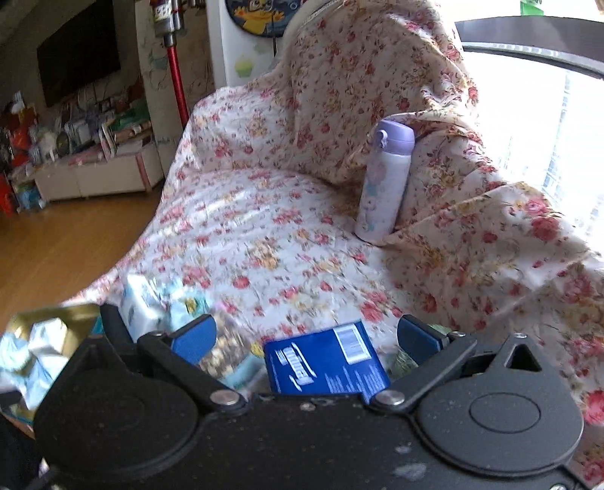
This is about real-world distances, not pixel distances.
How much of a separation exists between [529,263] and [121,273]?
592 millimetres

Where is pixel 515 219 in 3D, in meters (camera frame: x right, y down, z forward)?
(0.193, -0.026, 0.213)

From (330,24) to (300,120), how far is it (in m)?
0.265

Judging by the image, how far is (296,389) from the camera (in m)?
0.208

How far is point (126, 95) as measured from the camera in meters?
1.589

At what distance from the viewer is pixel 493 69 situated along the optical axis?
60.6cm

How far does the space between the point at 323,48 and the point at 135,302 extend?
65.4 cm

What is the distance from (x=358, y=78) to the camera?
1.669 feet

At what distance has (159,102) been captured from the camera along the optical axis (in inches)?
50.57

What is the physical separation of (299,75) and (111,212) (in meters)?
1.479

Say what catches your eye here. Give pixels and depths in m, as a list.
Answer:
- lilac bottle (385, 181): 0.395 m
- dark blue box (325, 362): 0.228 m

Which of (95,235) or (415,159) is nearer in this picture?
(415,159)

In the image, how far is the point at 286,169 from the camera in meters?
0.739

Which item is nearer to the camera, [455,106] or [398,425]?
[398,425]

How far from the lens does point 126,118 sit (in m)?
1.395

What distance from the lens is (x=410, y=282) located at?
37.1 cm

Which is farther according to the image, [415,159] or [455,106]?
[415,159]

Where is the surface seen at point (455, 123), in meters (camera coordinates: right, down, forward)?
(0.205, -0.176, 0.332)
